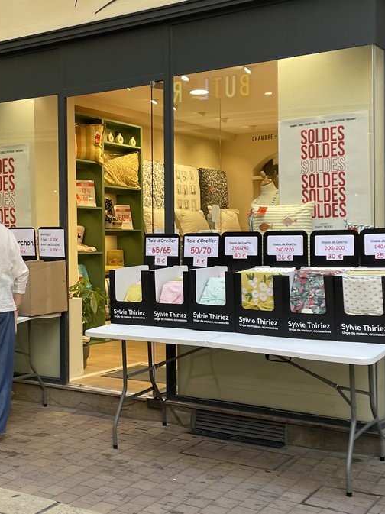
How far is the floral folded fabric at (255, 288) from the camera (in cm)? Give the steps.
Endpoints: (257, 270), (257, 310)
Physical span ~ 27.2 cm
Span in the image = 310 - 270 = 40 px
Focal length ~ 760 px
Distance from the camera = focal length * physical span / span in the image = 760 * 27.2 / 40 = 516.8 cm
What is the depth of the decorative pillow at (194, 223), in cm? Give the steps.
Endpoints: (175, 222), (208, 222)
Physical span ~ 28.2 cm
Span in the image = 208 - 175 = 33 px
Distance from the camera = focal length * physical span / span in the image = 760 * 28.2 / 33 = 649.5 cm
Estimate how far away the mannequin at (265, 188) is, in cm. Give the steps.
Endpoints: (272, 166), (272, 205)
Physical span ~ 31.5 cm
Span in the image = 205 - 166 = 39 px
Distance from the camera = focal length * physical span / span in the image = 760 * 31.5 / 39 = 613.8 cm
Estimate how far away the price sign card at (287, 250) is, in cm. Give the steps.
Endpoints: (266, 248), (304, 248)
Physical span ~ 28.2 cm
Span in the image = 304 - 266 = 38 px
Distance from the camera = focal length * physical span / span in the image = 760 * 28.2 / 38 = 564.0 cm
